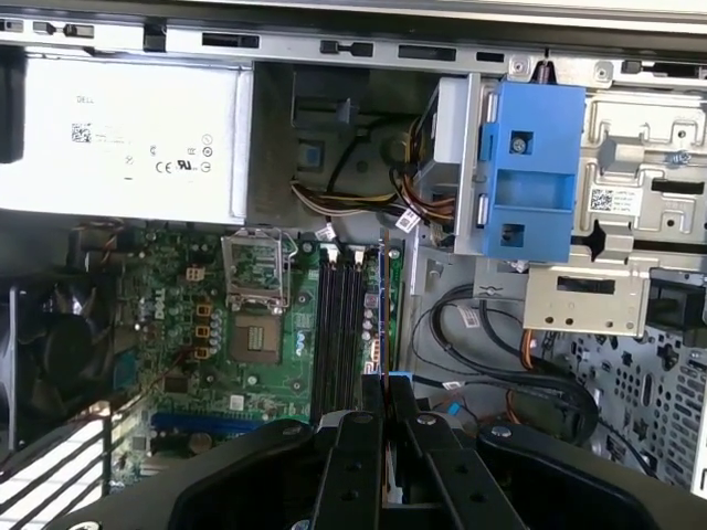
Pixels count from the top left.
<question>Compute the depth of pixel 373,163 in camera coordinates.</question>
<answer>About 36.3 centimetres.</answer>
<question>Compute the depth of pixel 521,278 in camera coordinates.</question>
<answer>About 31.6 centimetres.</answer>
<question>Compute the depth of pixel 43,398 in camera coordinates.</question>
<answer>About 25.3 centimetres.</answer>
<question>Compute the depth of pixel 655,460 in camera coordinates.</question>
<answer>About 25.9 centimetres.</answer>
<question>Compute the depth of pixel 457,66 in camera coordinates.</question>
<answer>About 20.1 centimetres.</answer>
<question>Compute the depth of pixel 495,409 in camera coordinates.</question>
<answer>About 37.8 centimetres.</answer>
